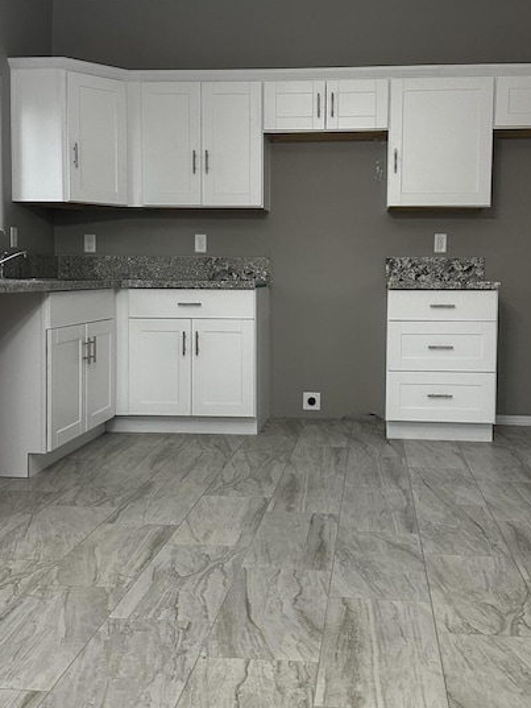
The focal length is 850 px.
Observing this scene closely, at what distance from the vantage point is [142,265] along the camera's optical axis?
17.0 feet

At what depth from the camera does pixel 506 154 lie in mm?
4871

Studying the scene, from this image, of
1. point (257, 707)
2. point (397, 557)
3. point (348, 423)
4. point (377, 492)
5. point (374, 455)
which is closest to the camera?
point (257, 707)

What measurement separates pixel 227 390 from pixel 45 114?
181 cm

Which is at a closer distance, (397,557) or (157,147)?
(397,557)

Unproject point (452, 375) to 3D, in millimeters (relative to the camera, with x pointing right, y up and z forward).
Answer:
(995, -111, 4478)

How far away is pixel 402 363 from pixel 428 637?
249 cm

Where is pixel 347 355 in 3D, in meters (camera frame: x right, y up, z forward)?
(0.50, -0.01, 5.16)

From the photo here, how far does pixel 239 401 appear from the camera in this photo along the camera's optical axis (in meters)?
4.64

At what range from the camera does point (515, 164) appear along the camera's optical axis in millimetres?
4876

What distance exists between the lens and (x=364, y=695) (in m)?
1.83

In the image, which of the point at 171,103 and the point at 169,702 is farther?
the point at 171,103

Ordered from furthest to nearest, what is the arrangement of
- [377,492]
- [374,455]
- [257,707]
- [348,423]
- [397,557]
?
[348,423] > [374,455] > [377,492] > [397,557] > [257,707]

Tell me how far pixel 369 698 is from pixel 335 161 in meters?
3.73

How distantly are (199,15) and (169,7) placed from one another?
199 millimetres

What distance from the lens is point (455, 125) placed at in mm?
4564

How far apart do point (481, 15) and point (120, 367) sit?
2922mm

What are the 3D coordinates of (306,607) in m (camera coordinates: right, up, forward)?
(0.11, -0.68, 2.31)

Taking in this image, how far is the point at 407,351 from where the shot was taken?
4.49m

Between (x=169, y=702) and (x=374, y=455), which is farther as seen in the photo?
(x=374, y=455)

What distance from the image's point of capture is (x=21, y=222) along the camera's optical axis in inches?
189

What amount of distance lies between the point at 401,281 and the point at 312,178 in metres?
0.97

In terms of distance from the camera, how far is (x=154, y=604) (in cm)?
232
